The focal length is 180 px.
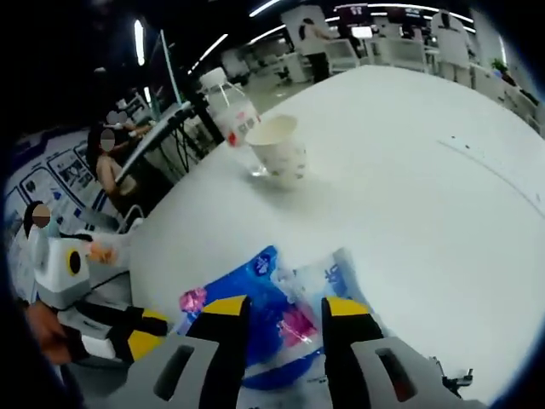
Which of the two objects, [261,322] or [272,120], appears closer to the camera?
[261,322]

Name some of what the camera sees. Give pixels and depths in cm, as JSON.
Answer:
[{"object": "blue tissue pack", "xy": [264, 294], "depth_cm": 14.3}]

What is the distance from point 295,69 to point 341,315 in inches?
152.70

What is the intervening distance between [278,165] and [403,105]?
0.345 m

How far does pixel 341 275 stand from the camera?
0.133 metres

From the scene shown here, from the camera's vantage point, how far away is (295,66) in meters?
2.644

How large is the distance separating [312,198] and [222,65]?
16.834ft

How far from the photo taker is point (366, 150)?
0.235m

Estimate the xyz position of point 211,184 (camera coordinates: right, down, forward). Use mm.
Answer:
(-135, -56, 333)

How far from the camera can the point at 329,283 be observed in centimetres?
14.1

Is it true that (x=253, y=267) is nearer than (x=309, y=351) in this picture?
No

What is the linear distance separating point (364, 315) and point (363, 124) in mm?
314

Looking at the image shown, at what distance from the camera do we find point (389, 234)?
6.13 inches

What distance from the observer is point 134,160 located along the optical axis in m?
0.311

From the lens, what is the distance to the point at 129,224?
3.014 feet

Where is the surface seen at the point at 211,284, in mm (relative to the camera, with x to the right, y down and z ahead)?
(-76, 78, 177)

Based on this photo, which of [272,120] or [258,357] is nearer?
[258,357]

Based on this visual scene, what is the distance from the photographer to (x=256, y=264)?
0.167 meters
